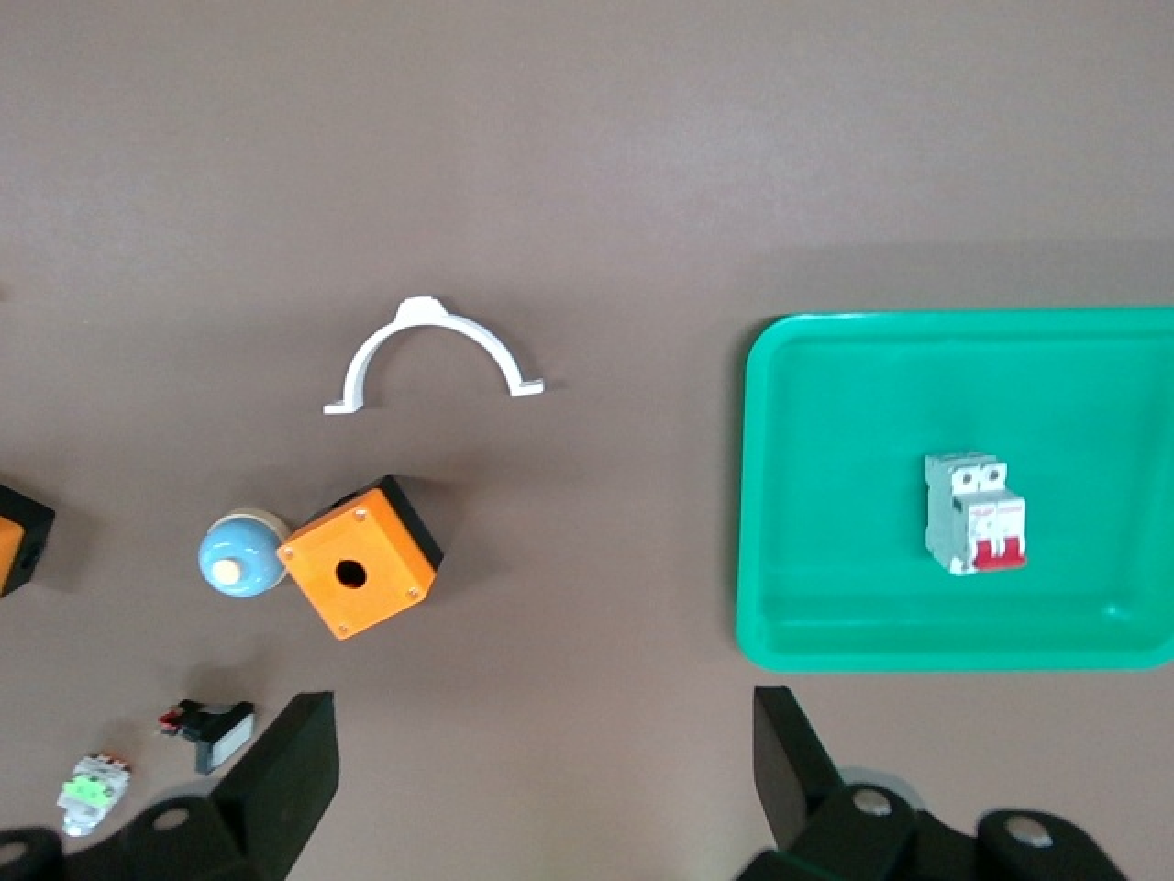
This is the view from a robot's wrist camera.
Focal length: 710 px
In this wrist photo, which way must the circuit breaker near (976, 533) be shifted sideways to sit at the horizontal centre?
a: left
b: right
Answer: a: left
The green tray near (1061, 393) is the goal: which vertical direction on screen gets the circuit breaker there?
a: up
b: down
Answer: a: up
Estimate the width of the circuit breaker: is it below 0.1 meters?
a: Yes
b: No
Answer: a: Yes
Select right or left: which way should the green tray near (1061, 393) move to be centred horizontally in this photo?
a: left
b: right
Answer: a: left
